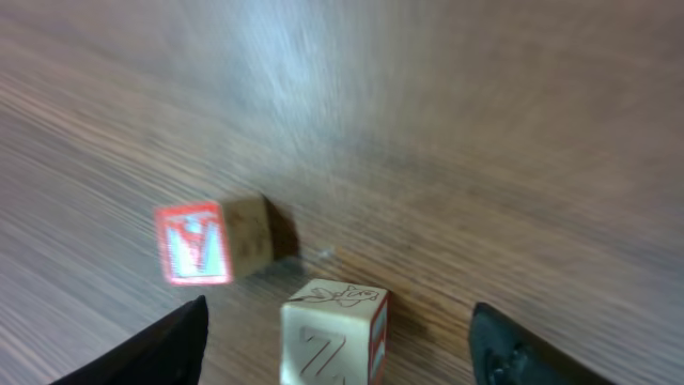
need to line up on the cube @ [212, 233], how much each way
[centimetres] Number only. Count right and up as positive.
[-4.5, 0.6]

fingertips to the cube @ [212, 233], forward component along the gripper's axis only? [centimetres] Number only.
3.4

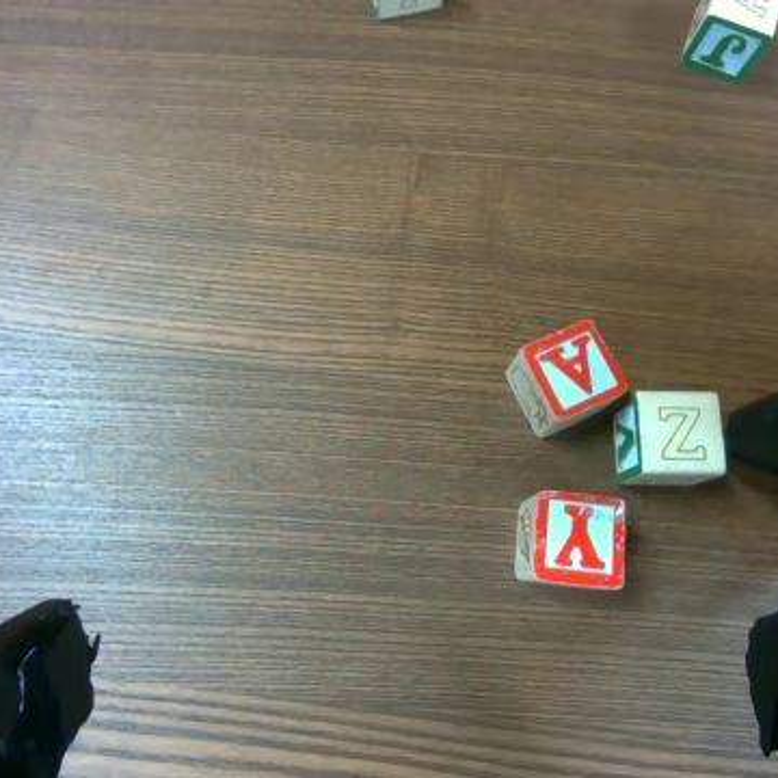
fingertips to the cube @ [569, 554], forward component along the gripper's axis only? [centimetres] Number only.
11.0

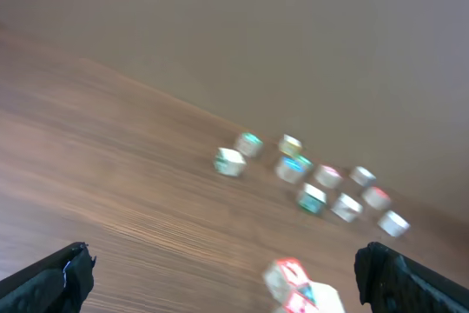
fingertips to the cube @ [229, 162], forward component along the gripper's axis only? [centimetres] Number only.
30.7

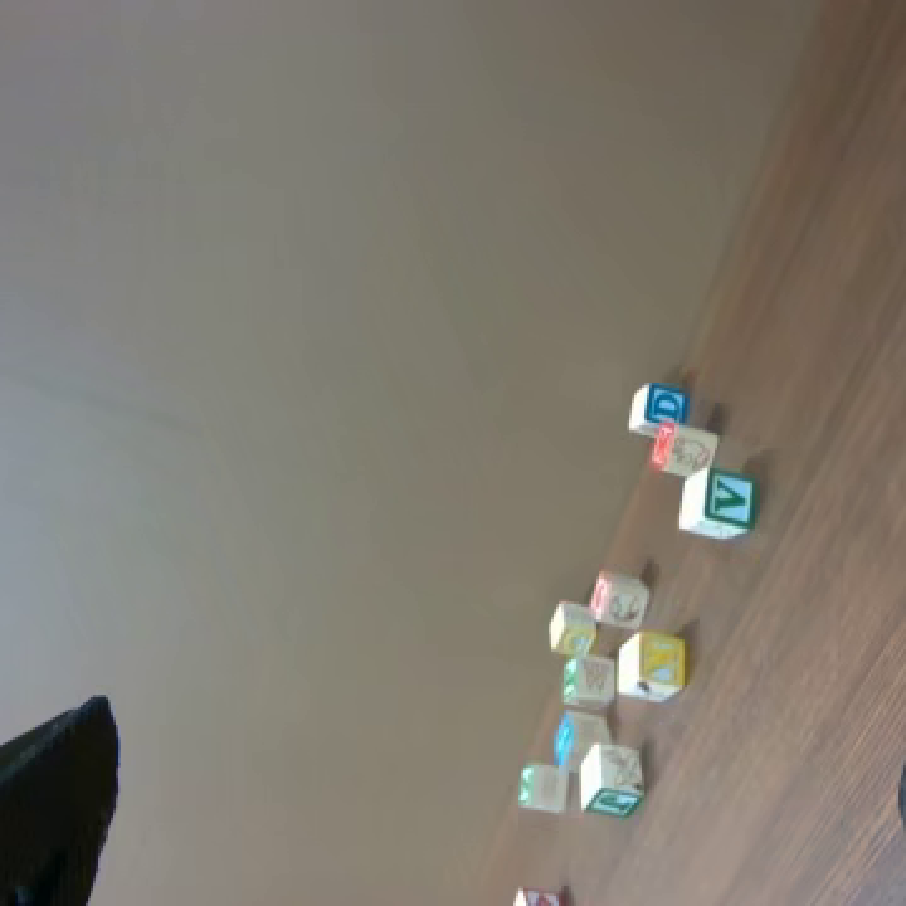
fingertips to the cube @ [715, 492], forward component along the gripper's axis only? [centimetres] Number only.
31.7

